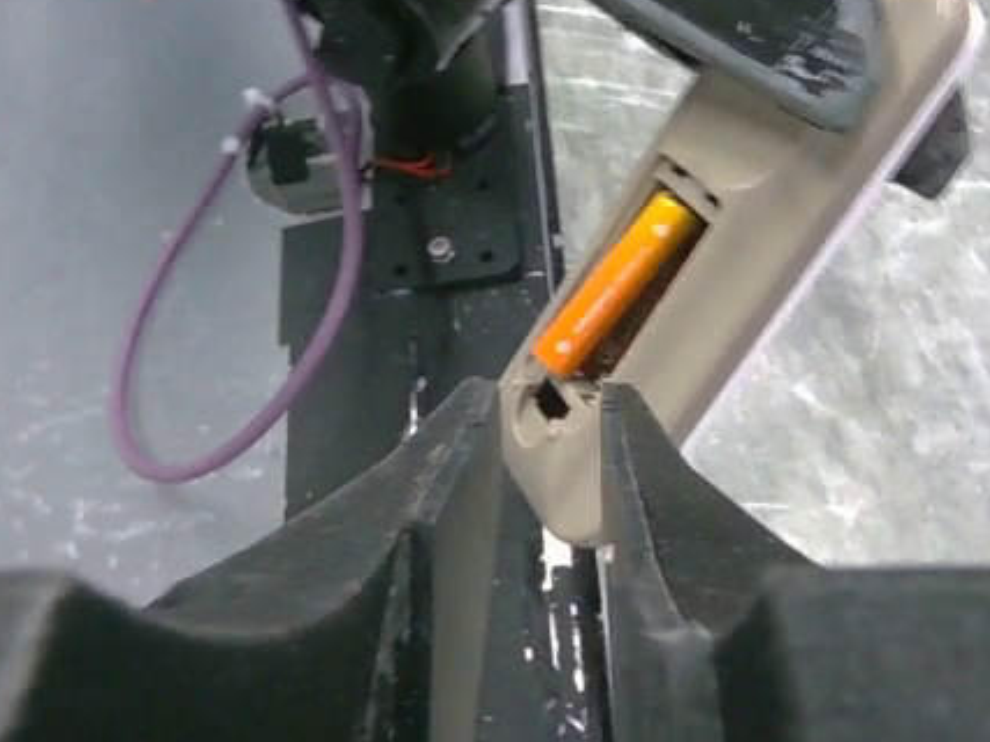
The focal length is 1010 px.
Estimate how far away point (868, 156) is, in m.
0.179
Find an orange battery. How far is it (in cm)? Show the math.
Location: (629, 263)
Endpoints: (546, 365), (680, 205)
Apparent size = √((680 − 546)² + (365 − 205)²) = 209 px
True size ≈ 4.3 cm
Distance from the camera = focal length × true size / apparent size = 1010 × 4.3 / 209 = 20.8 cm
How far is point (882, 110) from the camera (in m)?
0.177
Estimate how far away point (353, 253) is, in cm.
39.3
